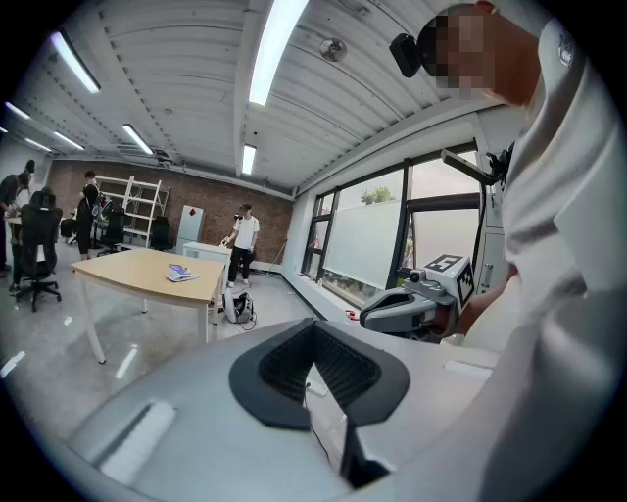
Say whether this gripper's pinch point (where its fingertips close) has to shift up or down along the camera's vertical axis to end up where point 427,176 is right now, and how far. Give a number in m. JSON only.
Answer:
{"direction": "up", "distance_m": 0.998}

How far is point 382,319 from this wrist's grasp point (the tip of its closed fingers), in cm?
9.9

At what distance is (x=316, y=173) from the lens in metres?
3.451

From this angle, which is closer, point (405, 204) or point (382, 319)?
point (382, 319)

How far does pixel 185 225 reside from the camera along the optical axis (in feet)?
10.143

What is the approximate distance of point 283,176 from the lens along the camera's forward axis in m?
3.987

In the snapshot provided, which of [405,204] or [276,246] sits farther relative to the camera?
[276,246]

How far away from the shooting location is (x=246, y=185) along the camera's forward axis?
407.3 centimetres

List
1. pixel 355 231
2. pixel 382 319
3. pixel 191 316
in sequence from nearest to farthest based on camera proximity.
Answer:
pixel 382 319, pixel 191 316, pixel 355 231

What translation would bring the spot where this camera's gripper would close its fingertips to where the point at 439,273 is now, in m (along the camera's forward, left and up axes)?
(0.070, -0.180, 0.018)

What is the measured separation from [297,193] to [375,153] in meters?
3.089

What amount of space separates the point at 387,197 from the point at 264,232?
12.647ft

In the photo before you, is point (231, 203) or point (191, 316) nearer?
point (191, 316)

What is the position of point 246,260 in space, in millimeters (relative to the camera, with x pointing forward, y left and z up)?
(3292, 1585, -263)

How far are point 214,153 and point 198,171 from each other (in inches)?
32.99

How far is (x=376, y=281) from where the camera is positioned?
2.052 metres

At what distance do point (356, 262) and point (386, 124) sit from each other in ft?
7.169

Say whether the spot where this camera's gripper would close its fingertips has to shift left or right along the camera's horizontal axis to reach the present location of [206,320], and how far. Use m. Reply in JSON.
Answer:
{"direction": "left", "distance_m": 0.635}

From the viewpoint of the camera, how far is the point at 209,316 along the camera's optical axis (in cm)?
162.5

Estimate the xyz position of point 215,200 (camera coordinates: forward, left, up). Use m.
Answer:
(3.906, 3.017, 1.492)

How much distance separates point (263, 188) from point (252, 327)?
154.52 inches

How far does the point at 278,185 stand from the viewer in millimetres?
4729

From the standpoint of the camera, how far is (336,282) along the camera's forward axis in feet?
9.527

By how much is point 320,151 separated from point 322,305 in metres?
2.859

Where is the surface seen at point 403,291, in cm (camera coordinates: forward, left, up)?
(20.9, -14.2, -6.8)

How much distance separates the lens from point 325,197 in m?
3.975

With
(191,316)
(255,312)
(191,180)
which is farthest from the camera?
(191,180)
